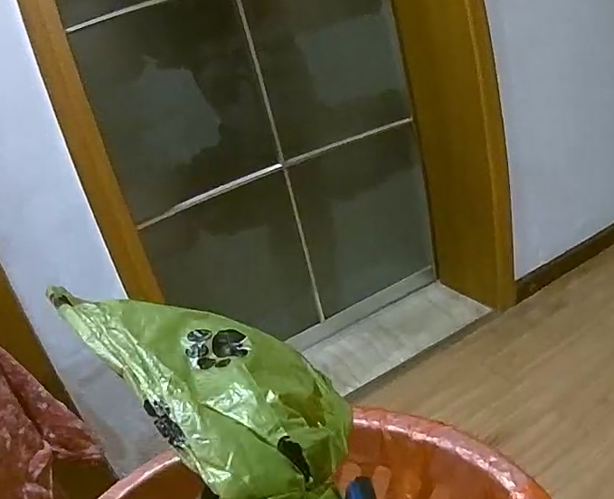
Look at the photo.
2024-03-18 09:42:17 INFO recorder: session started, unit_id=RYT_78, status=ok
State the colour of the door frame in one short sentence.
The door frame is an orange-brown wood colour.

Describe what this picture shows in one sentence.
A green plastic bag with black paw prints sits at a reddish-orange plastic container, in front of a wood-framed door with dark glass panels.

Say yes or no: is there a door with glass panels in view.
Yes, there is.

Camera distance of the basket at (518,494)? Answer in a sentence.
The camera is separated from the basket at (518,494) by 0.23 m.

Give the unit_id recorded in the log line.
RYT_78

